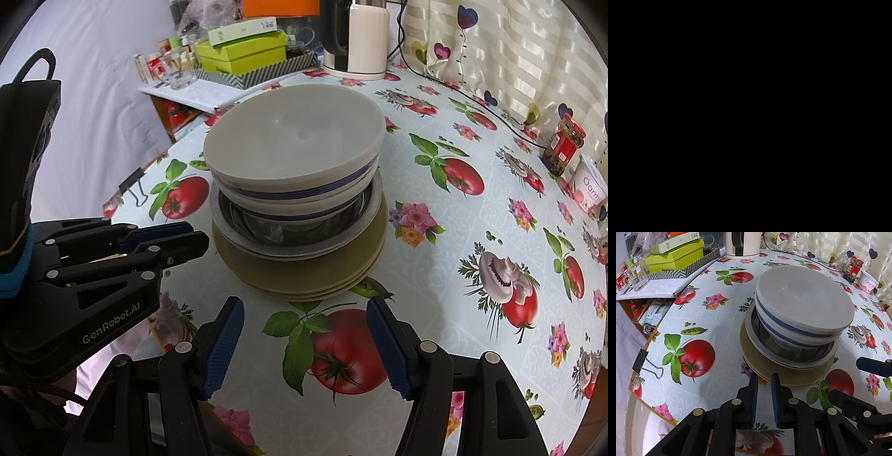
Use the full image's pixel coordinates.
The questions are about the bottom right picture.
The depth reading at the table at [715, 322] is 224mm.
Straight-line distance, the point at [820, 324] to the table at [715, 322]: 186mm.
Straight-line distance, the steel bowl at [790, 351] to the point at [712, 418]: 110mm.
